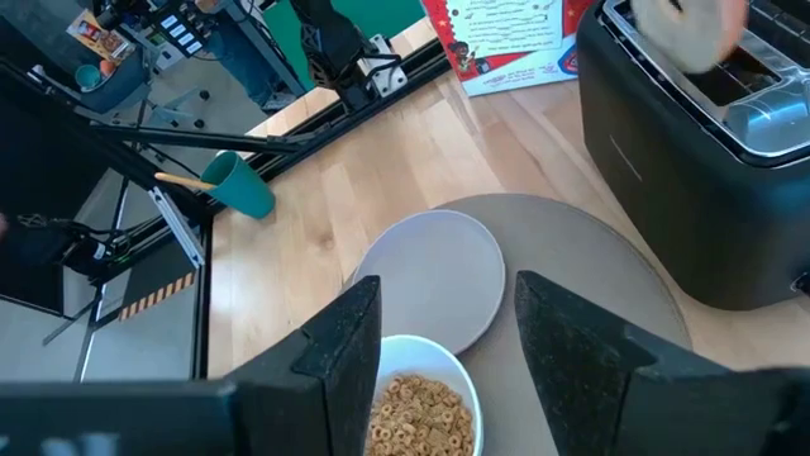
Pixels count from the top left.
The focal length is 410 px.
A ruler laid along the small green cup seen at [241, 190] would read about 11.4 cm.
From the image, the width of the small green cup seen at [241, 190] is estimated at 6.6 cm.
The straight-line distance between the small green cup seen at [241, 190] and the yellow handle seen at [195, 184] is 6.4 cm.
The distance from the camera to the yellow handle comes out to 59.1 cm.
